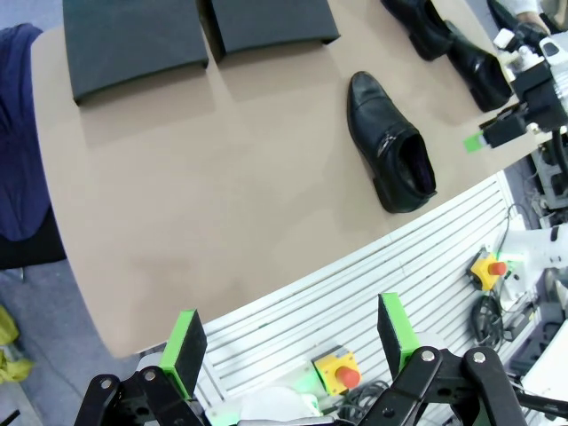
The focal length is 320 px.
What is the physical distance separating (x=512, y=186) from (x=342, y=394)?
7.485 ft

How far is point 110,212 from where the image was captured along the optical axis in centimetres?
42.9

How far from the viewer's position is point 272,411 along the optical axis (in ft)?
1.75

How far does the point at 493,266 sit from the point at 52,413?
1.82 m

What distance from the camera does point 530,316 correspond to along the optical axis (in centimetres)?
81.2

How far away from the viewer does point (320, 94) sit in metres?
0.55

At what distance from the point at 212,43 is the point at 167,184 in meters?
0.26

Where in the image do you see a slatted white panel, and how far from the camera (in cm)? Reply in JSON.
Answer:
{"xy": [373, 276], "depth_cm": 69.4}

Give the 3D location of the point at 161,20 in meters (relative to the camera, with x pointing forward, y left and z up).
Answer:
(0.396, 0.186, 0.297)

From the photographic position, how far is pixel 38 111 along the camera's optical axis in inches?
15.83

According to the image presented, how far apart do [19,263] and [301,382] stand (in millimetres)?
920

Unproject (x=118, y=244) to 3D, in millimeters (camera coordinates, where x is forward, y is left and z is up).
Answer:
(428, 243, -38)

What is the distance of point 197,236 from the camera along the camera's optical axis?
46.3 cm

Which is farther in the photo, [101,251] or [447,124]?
[447,124]

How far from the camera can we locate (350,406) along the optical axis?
614mm

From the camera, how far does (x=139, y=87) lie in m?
0.46

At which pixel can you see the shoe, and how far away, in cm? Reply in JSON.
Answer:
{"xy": [390, 143], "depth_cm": 48.6}

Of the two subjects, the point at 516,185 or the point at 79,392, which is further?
the point at 516,185

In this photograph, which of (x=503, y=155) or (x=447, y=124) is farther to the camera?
(x=503, y=155)
